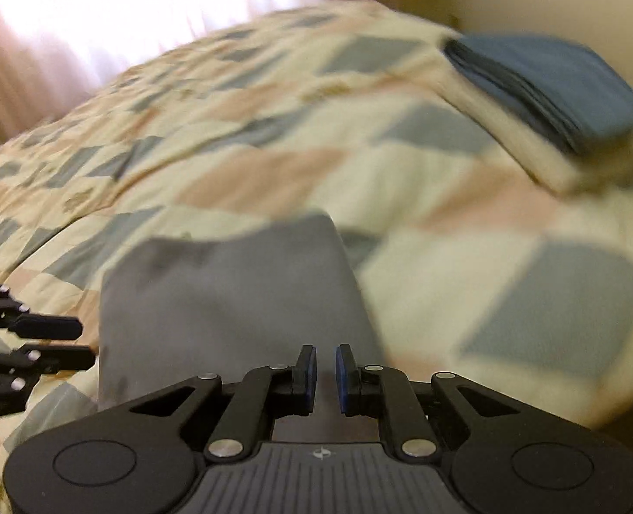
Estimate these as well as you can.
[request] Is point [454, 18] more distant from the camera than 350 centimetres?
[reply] Nope
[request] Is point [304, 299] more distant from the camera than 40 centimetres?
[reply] Nope
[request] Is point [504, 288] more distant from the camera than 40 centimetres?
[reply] Nope
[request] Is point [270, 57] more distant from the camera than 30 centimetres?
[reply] Yep
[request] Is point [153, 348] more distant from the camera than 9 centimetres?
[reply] Yep
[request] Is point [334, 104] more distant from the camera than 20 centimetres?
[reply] Yep
